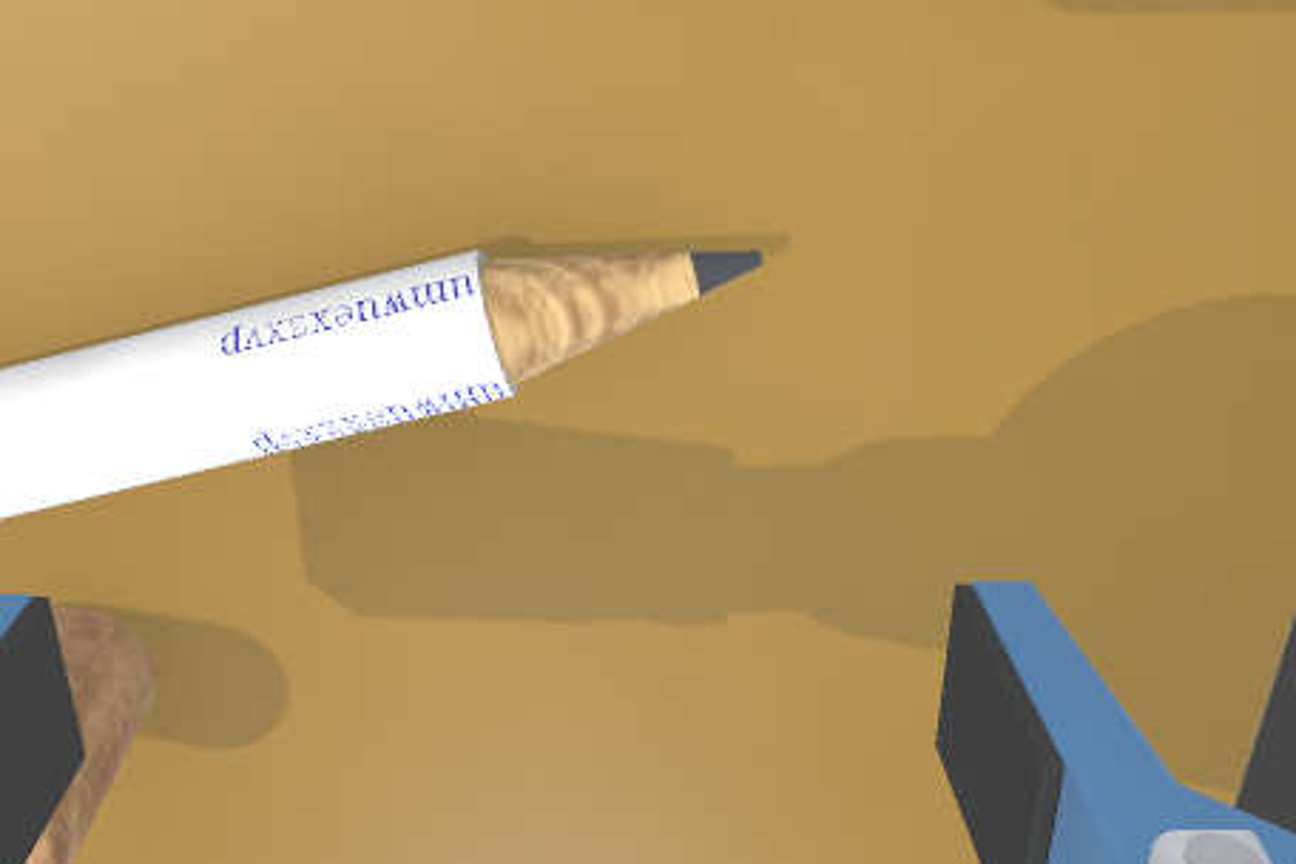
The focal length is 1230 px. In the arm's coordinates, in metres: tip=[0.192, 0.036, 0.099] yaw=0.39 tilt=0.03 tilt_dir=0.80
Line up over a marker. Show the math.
Marker: pixel (254, 382)
Spot straight below the gripper: (520, 449)
Offset right in the picture ≈ -0.029 m
Offset up in the picture ≈ 0.018 m
Picture right, in the arm's axes = (cos(yaw), sin(yaw)) = (cos(0.39), sin(0.39)) = (0.925, 0.380)
Picture up, in the arm's axes = (-sin(yaw), cos(yaw)) = (-0.380, 0.925)
Move = offset right × picture right + offset up × picture up = -0.029 × (0.925, 0.380) + 0.018 × (-0.380, 0.925) = (-0.034, 0.006) m
New position = tip + move = (0.192, 0.036) + (-0.034, 0.006) = (0.158, 0.042) m
Distance to move = √((-0.034)² + 0.006²) = 0.035 m
Lined up to begin with (within 0.02 m)? 0.035 ≥ 0.02, so no
